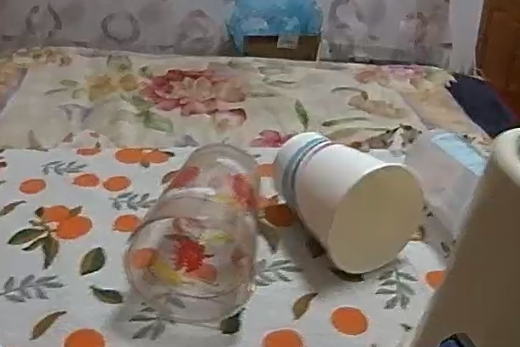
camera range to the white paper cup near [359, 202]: 0.282 metres
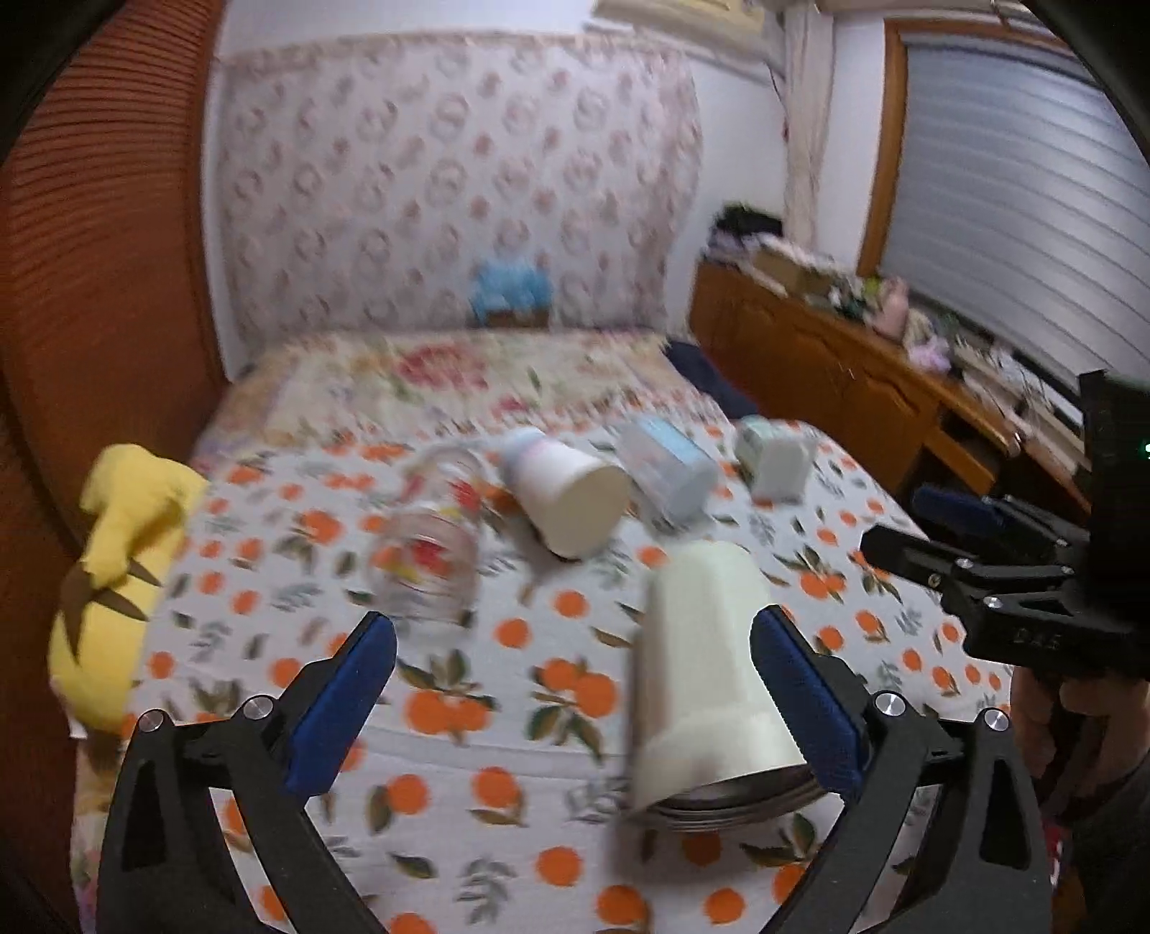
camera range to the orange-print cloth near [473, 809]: 0.162 metres
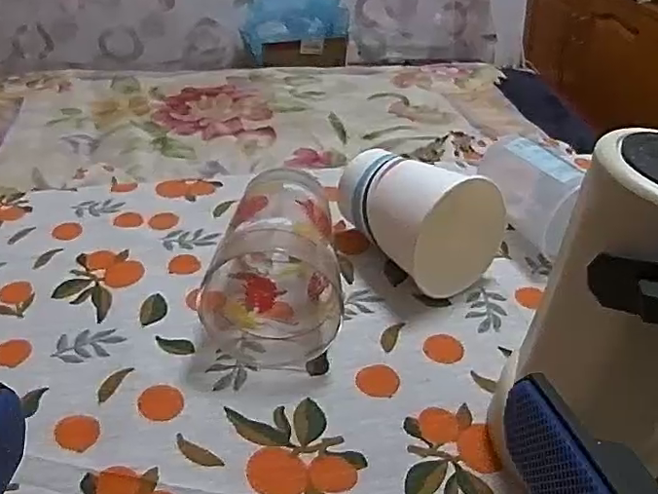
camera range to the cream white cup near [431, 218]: 0.292 metres
